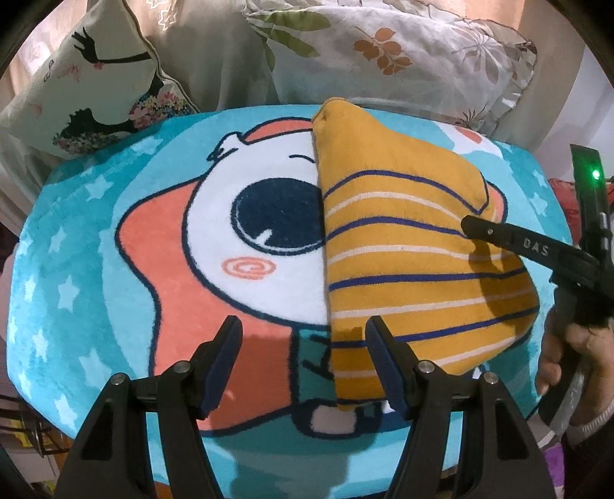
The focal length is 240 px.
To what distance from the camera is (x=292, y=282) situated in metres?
0.20

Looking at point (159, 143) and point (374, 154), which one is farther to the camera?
point (159, 143)

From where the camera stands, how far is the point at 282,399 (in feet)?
0.55

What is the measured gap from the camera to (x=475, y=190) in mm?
203

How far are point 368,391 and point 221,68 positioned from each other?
18.17 inches

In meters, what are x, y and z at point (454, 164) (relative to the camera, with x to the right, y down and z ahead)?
(0.164, -0.102, 0.206)

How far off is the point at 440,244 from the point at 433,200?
0.141ft

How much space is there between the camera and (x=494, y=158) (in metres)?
0.29

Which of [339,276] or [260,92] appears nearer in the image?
[339,276]

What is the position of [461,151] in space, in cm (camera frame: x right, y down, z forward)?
(25.7, -17.3, 29.3)

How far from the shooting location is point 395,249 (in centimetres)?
16.3

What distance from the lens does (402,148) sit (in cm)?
19.8

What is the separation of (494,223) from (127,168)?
0.46 meters

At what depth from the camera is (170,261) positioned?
0.692ft

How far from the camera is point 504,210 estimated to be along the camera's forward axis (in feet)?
0.82

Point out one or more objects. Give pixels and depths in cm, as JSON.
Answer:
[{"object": "folded mustard striped garment", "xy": [403, 269], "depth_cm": 15.9}, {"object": "cartoon mat", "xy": [115, 269], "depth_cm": 20.7}]

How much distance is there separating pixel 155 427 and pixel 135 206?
0.25 m
